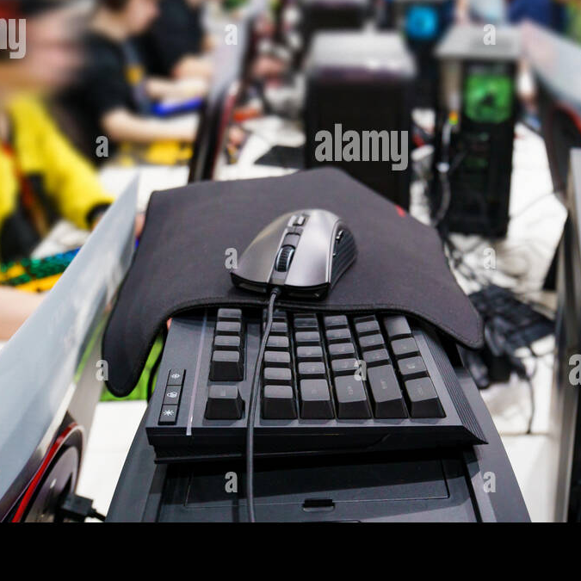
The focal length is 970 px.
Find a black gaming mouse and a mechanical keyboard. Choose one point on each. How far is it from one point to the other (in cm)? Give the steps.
Black gaming mouse: pixel (297, 256), depth ≈ 65.4 cm
Mechanical keyboard: pixel (304, 384), depth ≈ 57.0 cm
Offset in the image plane ≈ 7.1 cm
Depth offset = 65.4 - 57.0 = 8.4 cm
Total distance = √(offset in the image plane² + depth offset²) = √(7.1² + 8.4²) = 11.0 cm
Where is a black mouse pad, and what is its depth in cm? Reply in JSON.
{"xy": [233, 225], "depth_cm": 73.5}
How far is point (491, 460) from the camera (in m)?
0.560
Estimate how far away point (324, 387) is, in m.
0.566
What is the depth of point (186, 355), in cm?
59.8
